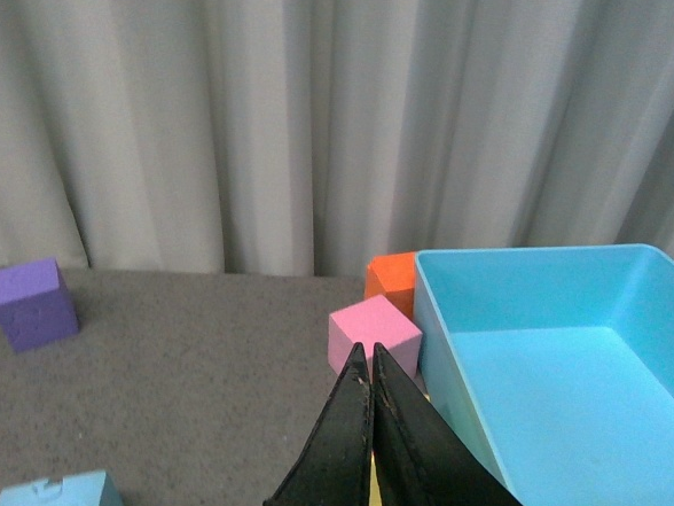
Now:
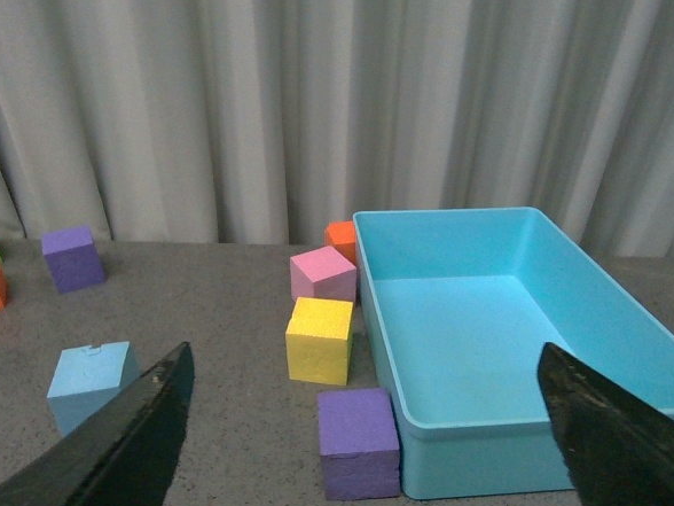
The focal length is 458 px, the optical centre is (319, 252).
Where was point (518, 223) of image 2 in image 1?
[627, 264]
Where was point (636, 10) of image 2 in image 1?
out of view
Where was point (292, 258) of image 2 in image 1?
[332, 315]
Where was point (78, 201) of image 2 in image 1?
[43, 222]
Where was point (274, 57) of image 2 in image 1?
[306, 35]
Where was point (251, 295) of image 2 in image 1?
[273, 356]
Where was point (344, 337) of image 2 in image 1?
hidden
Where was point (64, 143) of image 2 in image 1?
[21, 149]
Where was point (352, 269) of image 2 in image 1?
[416, 334]
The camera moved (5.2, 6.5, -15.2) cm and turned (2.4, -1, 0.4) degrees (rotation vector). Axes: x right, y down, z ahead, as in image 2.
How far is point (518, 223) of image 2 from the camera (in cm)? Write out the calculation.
Same point in image 1: (627, 264)
Lens distortion: small
With the camera's turn undone = (627, 264) rotated by (-2.4, 1, -0.4) degrees = (639, 281)
Disparity in x = 639 - 518 = 121 px
Pixels from centre = 639 - 319 = 320 px
Depth = (focal length × move right - pixels from centre × move ahead) / disparity = (458 × 5.2 - 320 × (-15.2)) / 121 = (2381.6 - (-4864)) / 121 = 7245.6 / 121 = 59.9 cm
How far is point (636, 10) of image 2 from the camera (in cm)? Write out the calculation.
Same point in image 1: out of view, so can't triangulate
Depth ≈ 54.3 cm
